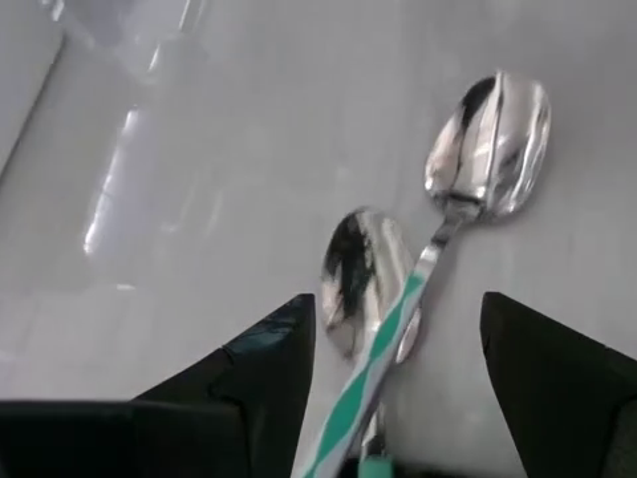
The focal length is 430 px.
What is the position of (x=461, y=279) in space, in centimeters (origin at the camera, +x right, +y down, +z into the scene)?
(5.2, 1.5, 15.4)

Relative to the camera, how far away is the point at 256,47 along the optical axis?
0.797 feet

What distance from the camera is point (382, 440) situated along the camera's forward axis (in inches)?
5.69

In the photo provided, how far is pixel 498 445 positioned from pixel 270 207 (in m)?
0.131

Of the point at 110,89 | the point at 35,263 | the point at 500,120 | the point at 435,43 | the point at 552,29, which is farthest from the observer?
the point at 110,89

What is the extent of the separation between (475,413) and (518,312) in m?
0.065

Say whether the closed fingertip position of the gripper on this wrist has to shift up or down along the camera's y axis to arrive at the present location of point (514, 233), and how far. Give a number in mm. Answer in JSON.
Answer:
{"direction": "up", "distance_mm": 22}

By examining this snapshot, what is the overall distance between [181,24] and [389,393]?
0.254m

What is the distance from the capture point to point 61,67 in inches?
12.34

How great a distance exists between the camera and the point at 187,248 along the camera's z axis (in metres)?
0.209

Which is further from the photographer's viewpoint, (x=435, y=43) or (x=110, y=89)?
(x=110, y=89)

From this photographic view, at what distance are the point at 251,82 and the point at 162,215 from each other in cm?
8.4

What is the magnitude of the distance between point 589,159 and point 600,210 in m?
0.020

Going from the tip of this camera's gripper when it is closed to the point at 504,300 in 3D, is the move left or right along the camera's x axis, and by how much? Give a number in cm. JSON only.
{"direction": "right", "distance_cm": 2.4}

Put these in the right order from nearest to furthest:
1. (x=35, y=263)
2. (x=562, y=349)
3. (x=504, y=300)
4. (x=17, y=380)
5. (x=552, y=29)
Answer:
1. (x=562, y=349)
2. (x=504, y=300)
3. (x=552, y=29)
4. (x=17, y=380)
5. (x=35, y=263)

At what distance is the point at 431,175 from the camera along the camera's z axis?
16.8 centimetres

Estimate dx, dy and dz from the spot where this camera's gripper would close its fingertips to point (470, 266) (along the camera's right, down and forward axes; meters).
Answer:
(0.037, -0.010, 0.046)

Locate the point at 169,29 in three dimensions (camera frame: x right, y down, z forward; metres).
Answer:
(-0.094, -0.132, 0.280)

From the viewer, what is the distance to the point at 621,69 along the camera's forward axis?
157 millimetres

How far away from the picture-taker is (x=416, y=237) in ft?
0.545

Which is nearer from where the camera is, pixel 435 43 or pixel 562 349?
pixel 562 349

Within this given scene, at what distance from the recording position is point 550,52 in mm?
172

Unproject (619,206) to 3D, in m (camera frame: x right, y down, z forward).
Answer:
(0.105, -0.011, 0.141)

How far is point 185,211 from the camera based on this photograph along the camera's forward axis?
0.717 feet

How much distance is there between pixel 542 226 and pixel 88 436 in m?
0.151

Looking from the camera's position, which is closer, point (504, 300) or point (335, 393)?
point (504, 300)

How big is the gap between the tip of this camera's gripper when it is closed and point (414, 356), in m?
0.050
